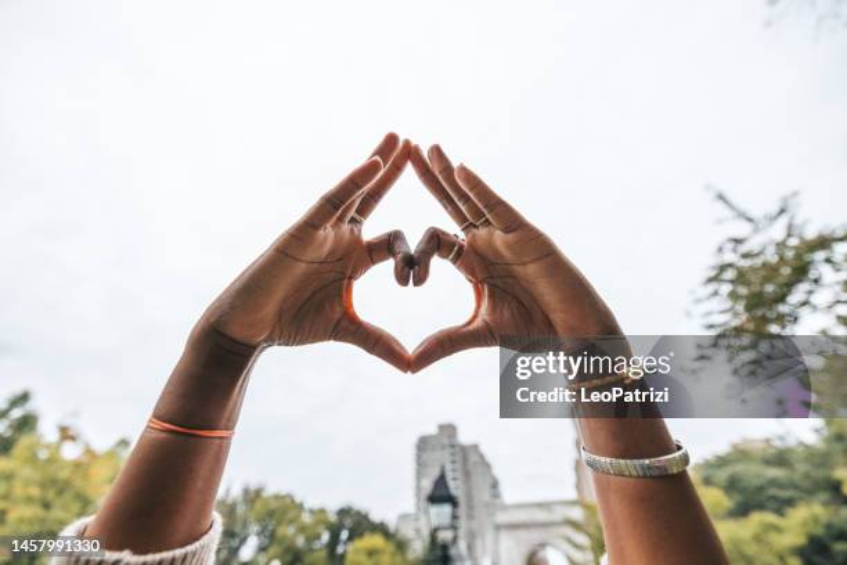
How far does the orange elastic bracelet at pixel (188, 431) lie from the point of view of this shot (metres)? Digits only.
0.313
Along the viewing direction, how far away is the silver bangle bracelet at pixel (640, 464) (metres)? Digits only.
0.323
quick check: the spot at (184, 449) or the spot at (594, 403) closer to cam?
spot at (184, 449)
Where along the depth axis is the spot at (238, 305), counting from the camera (metres)? Digits only.
0.340
Say the depth of the spot at (615, 403). Use metres. Digits only.
0.360
Please compute the straight-line distance between the orange elastic bracelet at pixel (188, 431) and the spot at (184, 449). Use metres. Digits only.
0.011
